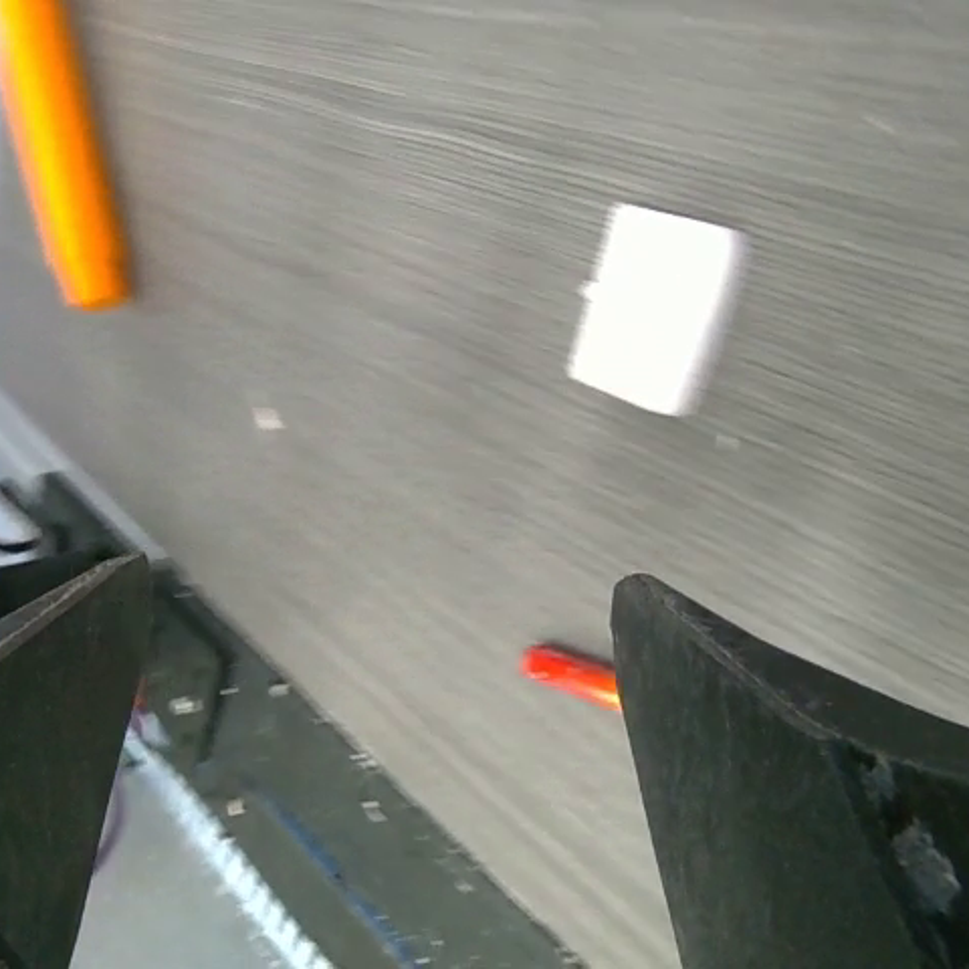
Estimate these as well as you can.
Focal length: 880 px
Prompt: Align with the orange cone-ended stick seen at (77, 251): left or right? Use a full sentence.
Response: With the gripper as reference, the orange cone-ended stick seen at (77, 251) sits to the left.

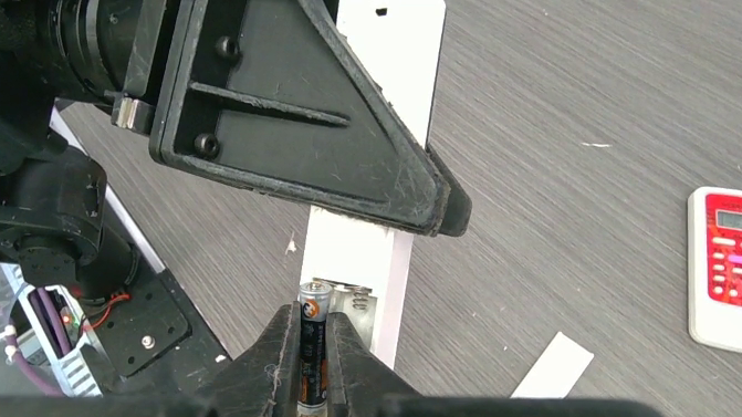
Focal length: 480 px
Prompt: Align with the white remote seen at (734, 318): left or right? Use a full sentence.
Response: With the gripper as reference, the white remote seen at (734, 318) sits to the right.

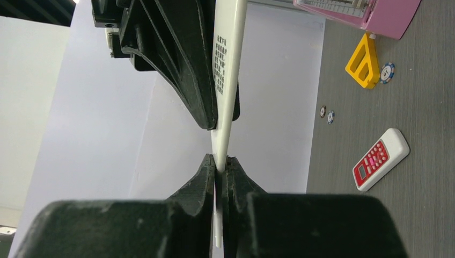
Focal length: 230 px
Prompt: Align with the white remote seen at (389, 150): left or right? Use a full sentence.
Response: With the gripper as reference, the white remote seen at (389, 150) sits to the right.

